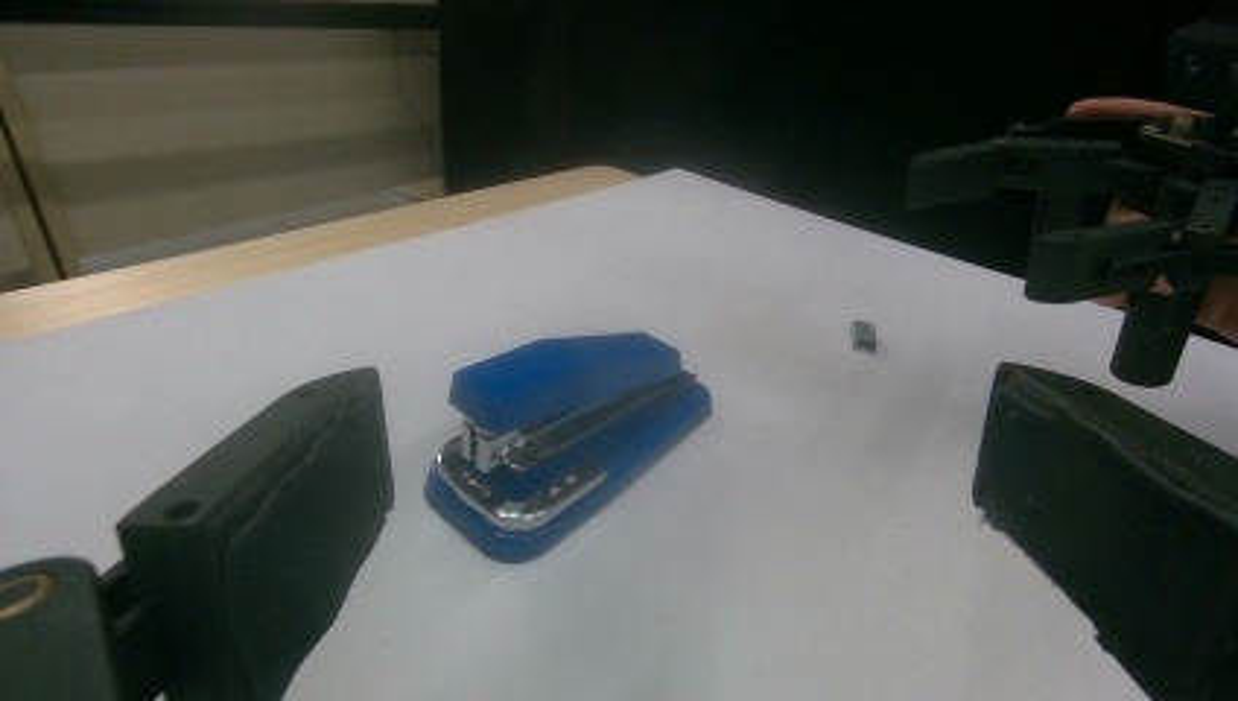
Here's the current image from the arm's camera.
Q: Give an estimate of the overall length of the blue stapler at (579, 404). (in meters) Leave out the unit.
A: 0.112
